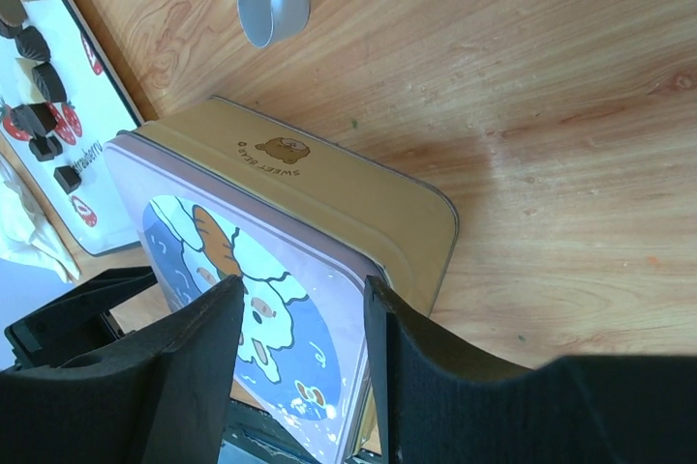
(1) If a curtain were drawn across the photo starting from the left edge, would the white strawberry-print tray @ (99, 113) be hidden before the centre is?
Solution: yes
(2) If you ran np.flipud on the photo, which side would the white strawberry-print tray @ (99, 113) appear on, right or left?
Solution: left
